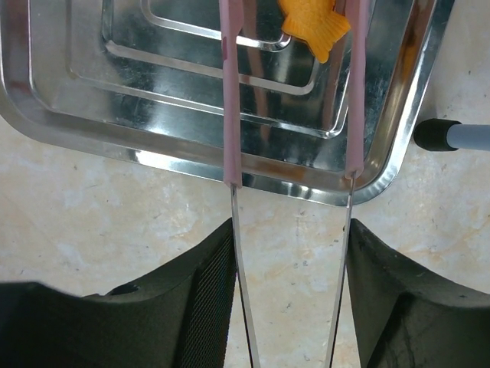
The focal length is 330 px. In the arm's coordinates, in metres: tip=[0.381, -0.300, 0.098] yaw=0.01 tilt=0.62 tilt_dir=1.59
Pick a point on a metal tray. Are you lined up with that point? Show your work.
Metal tray: at (103, 67)
Going straight down, the gripper lands at: (293, 187)
Gap right in the picture ≈ -0.117 m
Gap up in the picture ≈ 0.075 m
Picture right, in the arm's axes = (cos(yaw), sin(yaw)) = (cos(0.01), sin(0.01)) = (1.000, 0.010)
Picture up, in the arm's axes = (-sin(yaw), cos(yaw)) = (-0.010, 1.000)
Move = gap right × picture right + gap up × picture up = -0.117 × (1.000, 0.010) + 0.075 × (-0.010, 1.000) = (-0.118, 0.074) m
New position = tip + move = (0.381, -0.300) + (-0.118, 0.074) = (0.263, -0.226) m
Length of the move = √((-0.118)² + 0.074²) = 0.139 m
Lined up (within 0.02 m)? 0.139 ≥ 0.02, so no
